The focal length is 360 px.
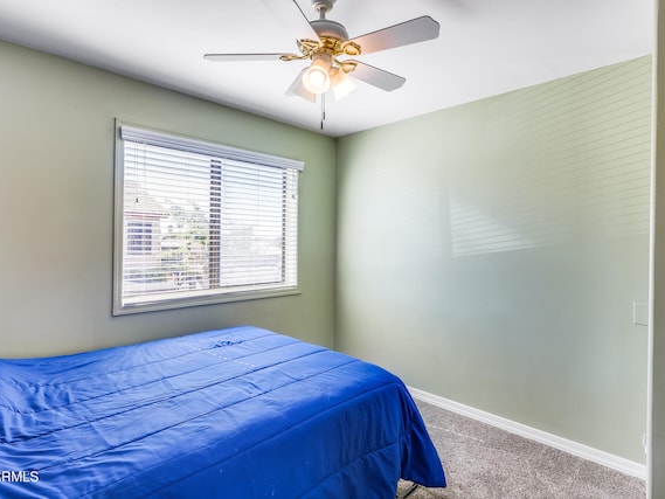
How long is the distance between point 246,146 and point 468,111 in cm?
185

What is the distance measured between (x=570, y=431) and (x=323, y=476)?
1.88 meters

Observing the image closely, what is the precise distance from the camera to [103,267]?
2339mm

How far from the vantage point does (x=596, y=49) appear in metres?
2.03

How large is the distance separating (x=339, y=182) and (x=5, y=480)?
10.7 feet

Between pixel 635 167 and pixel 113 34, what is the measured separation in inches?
121

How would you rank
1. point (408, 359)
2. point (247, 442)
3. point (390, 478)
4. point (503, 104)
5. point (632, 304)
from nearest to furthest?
1. point (247, 442)
2. point (390, 478)
3. point (632, 304)
4. point (503, 104)
5. point (408, 359)

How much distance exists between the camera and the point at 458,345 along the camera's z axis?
2.91 m

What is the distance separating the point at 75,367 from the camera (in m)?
1.92

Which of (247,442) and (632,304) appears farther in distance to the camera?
(632,304)

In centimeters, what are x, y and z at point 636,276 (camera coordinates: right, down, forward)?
(180, 16, 212)

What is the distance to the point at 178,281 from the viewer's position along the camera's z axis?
270 centimetres

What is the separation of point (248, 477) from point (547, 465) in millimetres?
1964

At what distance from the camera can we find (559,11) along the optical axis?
5.58 ft

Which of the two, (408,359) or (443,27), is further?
(408,359)

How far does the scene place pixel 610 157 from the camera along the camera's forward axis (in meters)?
2.20

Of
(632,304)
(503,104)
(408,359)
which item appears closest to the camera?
(632,304)

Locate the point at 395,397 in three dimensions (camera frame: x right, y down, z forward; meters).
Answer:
(0.32, 0.76, 1.82)

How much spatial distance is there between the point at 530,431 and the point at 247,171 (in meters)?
2.97

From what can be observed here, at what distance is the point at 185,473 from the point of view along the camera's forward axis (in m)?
1.10

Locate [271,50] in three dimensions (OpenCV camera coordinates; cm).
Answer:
(-36, -119, 212)

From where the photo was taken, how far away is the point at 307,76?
1652mm
